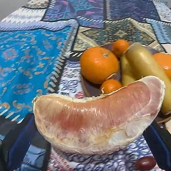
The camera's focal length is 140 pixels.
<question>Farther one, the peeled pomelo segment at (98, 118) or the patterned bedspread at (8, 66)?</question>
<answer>patterned bedspread</answer>
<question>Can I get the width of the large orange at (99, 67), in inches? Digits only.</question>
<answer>2.3</answer>
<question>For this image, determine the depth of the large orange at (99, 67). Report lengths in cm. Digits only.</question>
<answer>19.8</answer>
